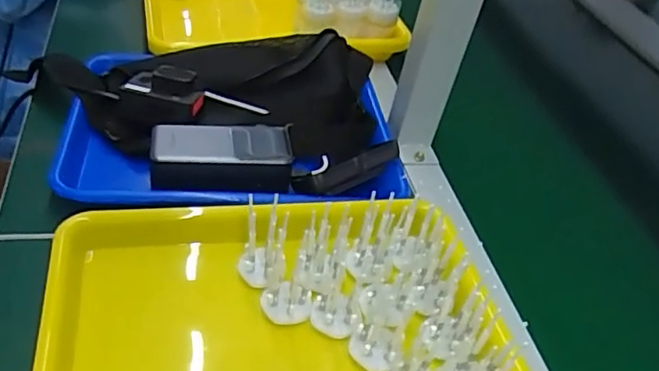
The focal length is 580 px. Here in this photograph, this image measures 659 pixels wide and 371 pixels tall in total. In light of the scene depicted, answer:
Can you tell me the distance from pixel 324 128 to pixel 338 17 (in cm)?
19.9

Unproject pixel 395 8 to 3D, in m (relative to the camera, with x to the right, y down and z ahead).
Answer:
(0.076, -0.220, 0.756)

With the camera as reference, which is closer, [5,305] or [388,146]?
[5,305]

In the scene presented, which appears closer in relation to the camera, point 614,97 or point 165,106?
point 165,106

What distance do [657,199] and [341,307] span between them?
48.79 inches

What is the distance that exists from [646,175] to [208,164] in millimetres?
1278

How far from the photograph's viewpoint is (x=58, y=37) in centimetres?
79.5

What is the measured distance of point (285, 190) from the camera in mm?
535

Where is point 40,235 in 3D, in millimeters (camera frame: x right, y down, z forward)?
(-252, 43, 472)

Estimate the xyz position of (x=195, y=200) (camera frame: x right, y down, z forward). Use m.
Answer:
(-0.120, 0.013, 0.498)

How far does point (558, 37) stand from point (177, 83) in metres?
1.084

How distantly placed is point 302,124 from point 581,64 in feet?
3.471

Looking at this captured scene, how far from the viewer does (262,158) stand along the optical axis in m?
0.522

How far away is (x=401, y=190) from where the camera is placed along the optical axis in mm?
568

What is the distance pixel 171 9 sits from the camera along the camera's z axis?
34.36 inches

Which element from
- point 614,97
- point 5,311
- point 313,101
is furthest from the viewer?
point 614,97

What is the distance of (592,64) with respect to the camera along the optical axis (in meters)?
1.476

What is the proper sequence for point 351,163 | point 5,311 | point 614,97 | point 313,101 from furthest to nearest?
point 614,97 → point 313,101 → point 351,163 → point 5,311

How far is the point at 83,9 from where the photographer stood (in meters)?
0.764

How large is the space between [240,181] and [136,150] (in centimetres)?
12.4

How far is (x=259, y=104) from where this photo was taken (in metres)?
0.627

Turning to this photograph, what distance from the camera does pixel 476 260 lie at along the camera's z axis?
1.442 ft

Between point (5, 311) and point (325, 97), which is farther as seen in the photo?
point (325, 97)
